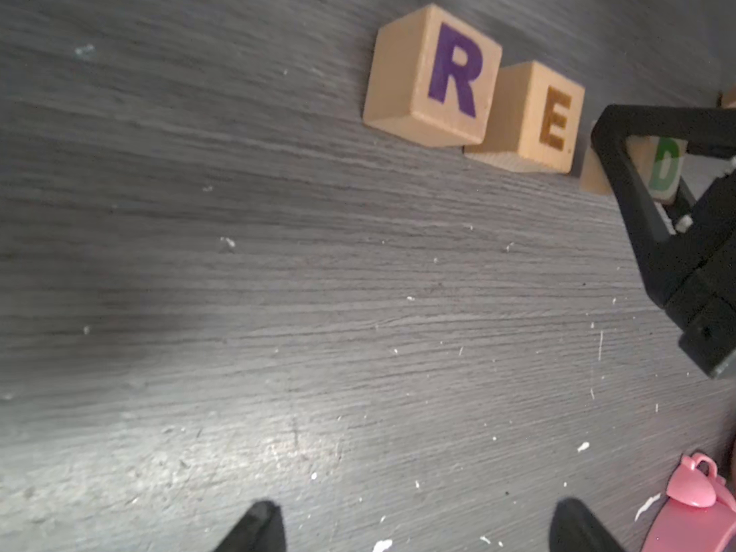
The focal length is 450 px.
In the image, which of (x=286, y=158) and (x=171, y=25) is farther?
(x=286, y=158)

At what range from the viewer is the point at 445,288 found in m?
0.178

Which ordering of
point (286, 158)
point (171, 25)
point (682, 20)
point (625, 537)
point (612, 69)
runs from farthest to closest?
point (625, 537) > point (682, 20) > point (612, 69) > point (286, 158) > point (171, 25)

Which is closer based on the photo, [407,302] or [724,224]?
[724,224]

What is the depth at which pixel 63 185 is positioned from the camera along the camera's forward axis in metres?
0.113

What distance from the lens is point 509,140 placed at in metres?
0.150

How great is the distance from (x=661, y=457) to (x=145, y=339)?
34.4 cm

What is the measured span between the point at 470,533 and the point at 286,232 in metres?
0.162

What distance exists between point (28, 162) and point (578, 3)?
20.9 centimetres

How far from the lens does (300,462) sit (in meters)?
0.157

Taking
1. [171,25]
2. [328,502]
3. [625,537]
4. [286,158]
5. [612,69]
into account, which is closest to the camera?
[171,25]

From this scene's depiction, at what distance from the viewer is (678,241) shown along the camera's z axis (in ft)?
0.442

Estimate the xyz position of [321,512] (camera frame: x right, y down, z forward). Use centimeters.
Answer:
(-1.6, 8.0, 16.4)

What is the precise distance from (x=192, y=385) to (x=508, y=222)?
0.135 m

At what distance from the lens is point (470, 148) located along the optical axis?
0.165m

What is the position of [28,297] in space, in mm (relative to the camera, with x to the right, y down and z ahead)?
(-79, 5, 113)

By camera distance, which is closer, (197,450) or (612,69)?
(197,450)

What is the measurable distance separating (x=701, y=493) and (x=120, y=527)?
1.204 feet

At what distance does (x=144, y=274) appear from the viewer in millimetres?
124

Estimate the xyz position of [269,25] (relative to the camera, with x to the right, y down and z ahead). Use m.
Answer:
(-0.027, -0.066, 0.130)

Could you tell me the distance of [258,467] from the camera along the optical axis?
149 millimetres

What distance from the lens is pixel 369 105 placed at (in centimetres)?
14.5

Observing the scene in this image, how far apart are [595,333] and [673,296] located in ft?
0.373
